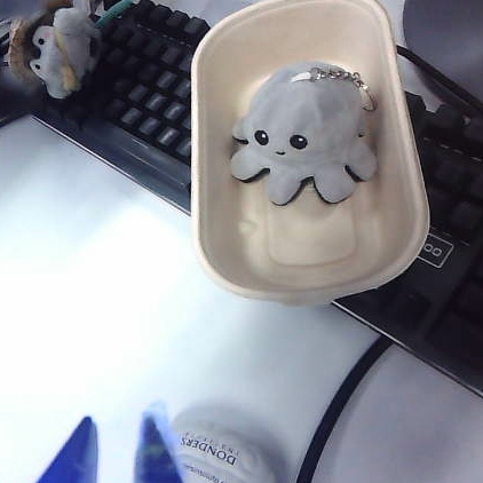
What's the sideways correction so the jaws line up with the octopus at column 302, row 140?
Right 78 mm

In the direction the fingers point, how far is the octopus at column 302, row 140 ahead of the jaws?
197 mm

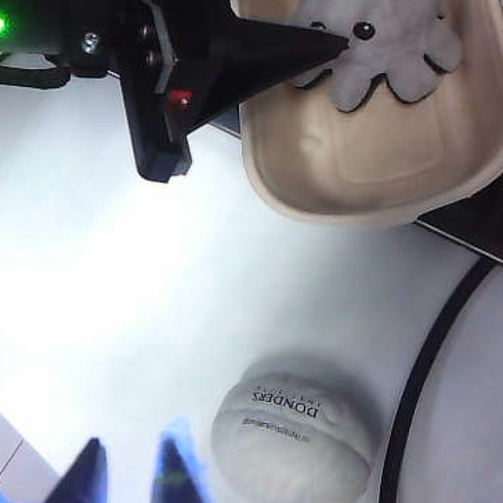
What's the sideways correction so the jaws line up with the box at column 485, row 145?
Right 129 mm

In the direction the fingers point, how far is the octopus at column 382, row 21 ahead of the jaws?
211 mm

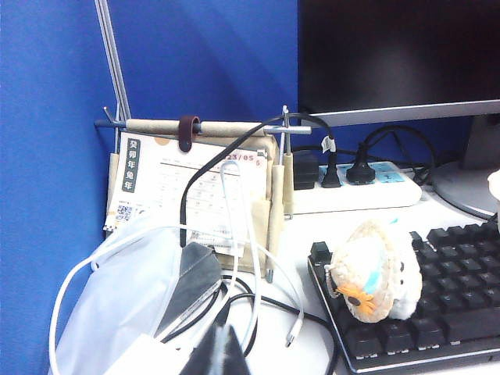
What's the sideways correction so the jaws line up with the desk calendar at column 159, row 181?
Left 101 mm

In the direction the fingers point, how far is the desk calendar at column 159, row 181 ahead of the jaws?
281 mm

